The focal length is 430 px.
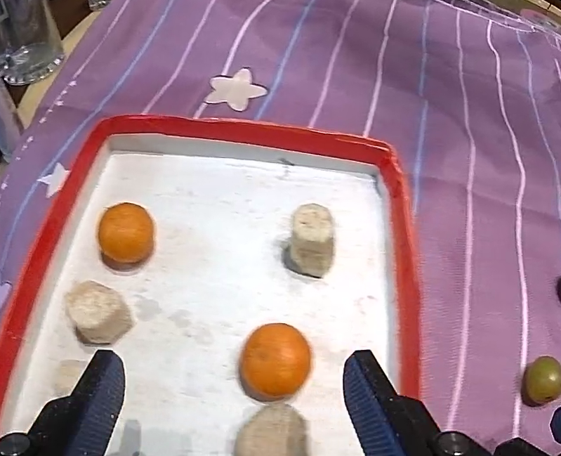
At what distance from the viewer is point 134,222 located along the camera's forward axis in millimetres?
227

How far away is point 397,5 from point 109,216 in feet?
1.437

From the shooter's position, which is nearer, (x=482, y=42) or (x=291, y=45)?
(x=291, y=45)

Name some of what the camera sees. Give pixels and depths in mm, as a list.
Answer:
- tray [406, 264]: 229 mm

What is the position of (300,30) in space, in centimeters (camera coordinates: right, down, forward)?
(2.3, -18.6, 37.8)

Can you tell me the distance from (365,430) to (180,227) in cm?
18.9

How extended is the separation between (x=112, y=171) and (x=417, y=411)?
0.258 metres

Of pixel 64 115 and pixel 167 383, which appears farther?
pixel 64 115

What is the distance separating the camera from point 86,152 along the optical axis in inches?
10.18

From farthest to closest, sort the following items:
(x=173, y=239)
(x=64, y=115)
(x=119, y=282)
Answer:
(x=64, y=115) > (x=173, y=239) > (x=119, y=282)

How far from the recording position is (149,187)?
10.86 inches

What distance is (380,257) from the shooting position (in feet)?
0.844

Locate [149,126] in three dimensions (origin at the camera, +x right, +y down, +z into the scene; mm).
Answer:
(-87, -69, 278)

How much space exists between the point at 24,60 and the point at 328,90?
33.6 centimetres

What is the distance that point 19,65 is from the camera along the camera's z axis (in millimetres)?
397

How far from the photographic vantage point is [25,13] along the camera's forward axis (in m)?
0.360

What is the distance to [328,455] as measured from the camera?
0.188 metres

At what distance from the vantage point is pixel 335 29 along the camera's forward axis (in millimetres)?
383
